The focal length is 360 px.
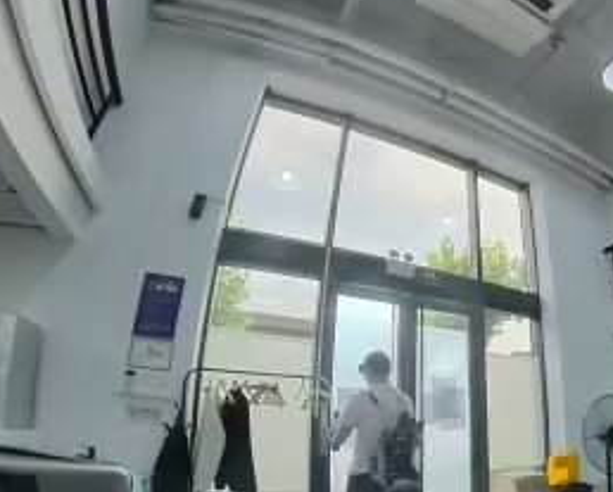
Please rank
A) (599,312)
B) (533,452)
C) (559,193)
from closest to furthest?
(533,452), (599,312), (559,193)

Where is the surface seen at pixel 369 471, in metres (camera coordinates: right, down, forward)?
(0.273, 1.245, 1.744)

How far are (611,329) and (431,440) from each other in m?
2.700

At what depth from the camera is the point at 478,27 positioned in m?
3.294

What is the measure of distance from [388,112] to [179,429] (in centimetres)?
353.3

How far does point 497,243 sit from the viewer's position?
150.07 inches

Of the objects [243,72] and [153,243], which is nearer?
[153,243]

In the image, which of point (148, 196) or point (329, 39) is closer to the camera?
point (148, 196)

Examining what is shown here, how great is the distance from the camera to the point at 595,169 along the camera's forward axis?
12.557 feet

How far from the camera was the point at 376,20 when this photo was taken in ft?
13.249

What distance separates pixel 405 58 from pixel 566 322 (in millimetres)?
3307

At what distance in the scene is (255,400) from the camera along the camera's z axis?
2487 millimetres

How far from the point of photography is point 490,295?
3.363 meters

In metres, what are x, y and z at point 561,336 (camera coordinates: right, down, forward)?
(2.611, 0.868, 2.986)

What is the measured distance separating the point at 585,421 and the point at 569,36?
4.502 meters

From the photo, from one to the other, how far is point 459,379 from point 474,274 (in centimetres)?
116.8

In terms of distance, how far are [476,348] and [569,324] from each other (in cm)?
116.3

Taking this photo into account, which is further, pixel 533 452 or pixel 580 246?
pixel 580 246

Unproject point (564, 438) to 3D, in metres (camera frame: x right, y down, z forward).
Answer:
(2.413, 1.851, 2.499)

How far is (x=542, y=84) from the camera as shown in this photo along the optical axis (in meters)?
3.977

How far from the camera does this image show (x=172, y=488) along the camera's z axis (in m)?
2.025

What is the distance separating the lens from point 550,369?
2958 mm

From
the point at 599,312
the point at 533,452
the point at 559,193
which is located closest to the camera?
the point at 533,452
